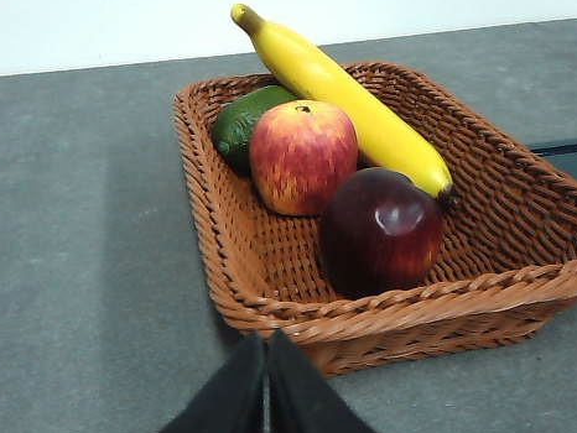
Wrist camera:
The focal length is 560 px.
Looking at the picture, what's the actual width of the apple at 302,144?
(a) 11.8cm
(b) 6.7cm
b
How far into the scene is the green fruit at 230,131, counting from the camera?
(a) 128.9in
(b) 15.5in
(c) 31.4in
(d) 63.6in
b
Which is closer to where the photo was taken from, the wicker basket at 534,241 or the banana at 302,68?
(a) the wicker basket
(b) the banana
a
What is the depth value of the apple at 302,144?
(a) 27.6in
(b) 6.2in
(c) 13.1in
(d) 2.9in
c
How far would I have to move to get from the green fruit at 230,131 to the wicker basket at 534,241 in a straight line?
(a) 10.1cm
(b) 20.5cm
b
